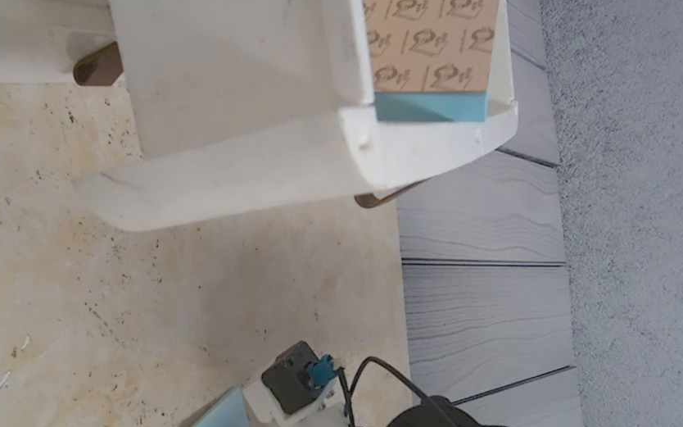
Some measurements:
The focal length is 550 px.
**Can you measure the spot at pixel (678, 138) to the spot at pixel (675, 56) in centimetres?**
Around 9.4 centimetres.

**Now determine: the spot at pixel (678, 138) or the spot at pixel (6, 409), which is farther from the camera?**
The spot at pixel (678, 138) is deeper.

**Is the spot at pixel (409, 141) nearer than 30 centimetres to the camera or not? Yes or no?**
Yes

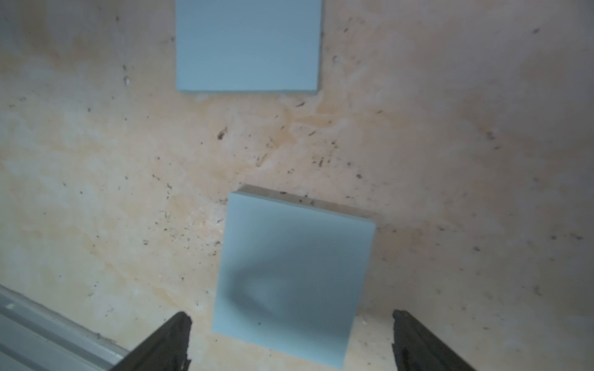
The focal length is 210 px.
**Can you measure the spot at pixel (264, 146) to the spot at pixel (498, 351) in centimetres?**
Around 15.8 centimetres.

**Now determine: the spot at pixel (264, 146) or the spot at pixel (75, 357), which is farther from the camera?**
The spot at pixel (75, 357) is deeper.

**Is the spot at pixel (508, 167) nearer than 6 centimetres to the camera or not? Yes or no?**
No

